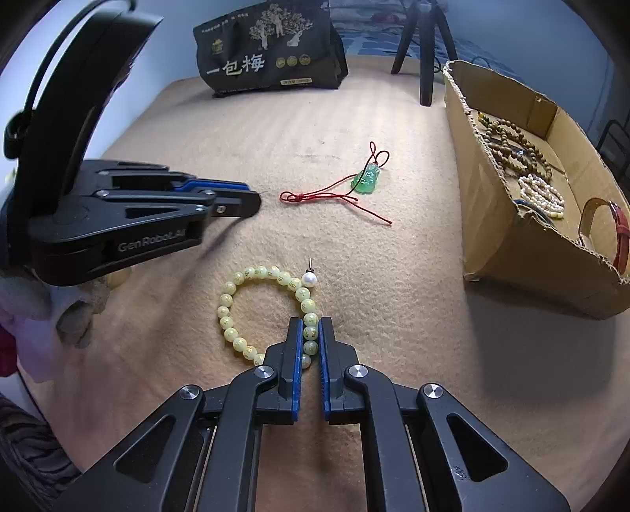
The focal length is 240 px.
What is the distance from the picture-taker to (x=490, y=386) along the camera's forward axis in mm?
89

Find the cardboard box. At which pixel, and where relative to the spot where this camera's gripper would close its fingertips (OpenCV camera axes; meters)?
[512,236], offset (0.080, -0.046, -0.058)

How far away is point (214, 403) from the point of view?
6.4 cm

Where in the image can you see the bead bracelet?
(236, 284)

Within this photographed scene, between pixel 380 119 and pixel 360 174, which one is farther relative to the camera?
pixel 380 119

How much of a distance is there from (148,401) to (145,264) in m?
0.107

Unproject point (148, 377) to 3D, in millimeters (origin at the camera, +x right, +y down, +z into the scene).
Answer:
(-107, 76, 121)

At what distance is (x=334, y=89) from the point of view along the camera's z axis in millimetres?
264

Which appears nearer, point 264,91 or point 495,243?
point 495,243

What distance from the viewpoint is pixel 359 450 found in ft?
0.292

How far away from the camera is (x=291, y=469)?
8.8cm

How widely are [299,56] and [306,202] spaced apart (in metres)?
0.243

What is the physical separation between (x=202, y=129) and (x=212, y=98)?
13.1 cm

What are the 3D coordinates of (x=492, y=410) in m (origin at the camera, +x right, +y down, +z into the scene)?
(0.097, 0.079, 0.082)

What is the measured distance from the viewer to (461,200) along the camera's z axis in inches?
5.57

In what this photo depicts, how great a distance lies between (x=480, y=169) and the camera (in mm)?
90

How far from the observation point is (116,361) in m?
0.128

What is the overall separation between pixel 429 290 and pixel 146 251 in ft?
0.457

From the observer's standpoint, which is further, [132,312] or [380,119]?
[380,119]
